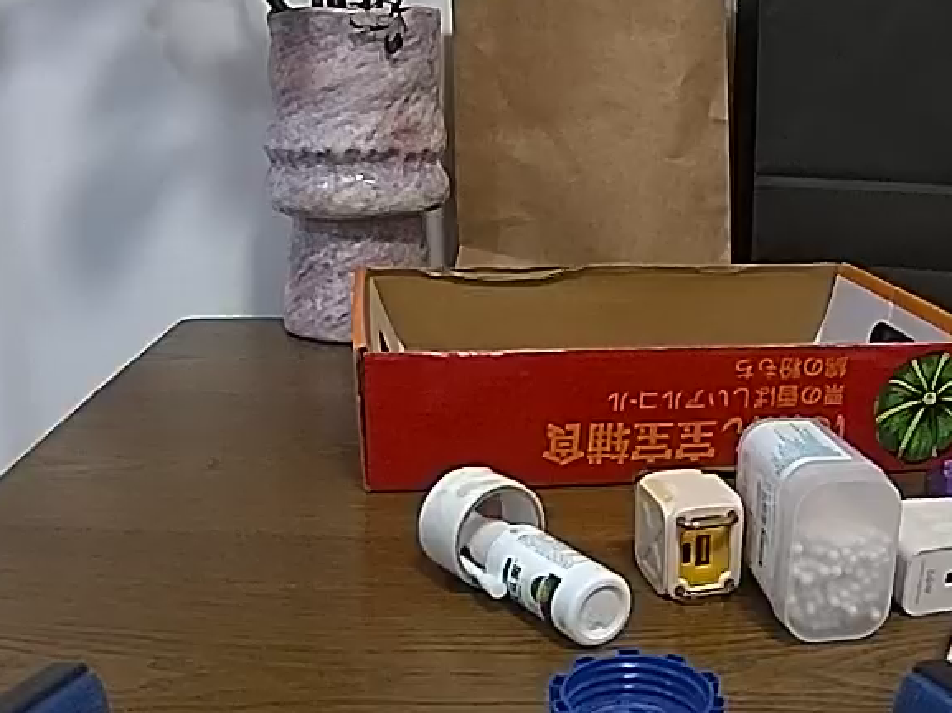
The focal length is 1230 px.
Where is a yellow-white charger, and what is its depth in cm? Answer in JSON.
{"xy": [688, 535], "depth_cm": 47.1}
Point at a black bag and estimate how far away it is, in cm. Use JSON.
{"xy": [916, 119], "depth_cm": 83.3}
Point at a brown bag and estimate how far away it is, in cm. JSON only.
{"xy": [589, 119], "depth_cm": 88.7}
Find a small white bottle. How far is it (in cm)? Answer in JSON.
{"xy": [520, 557], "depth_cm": 45.9}
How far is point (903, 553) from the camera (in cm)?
45.8
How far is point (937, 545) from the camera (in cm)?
45.7
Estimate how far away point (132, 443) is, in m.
0.663
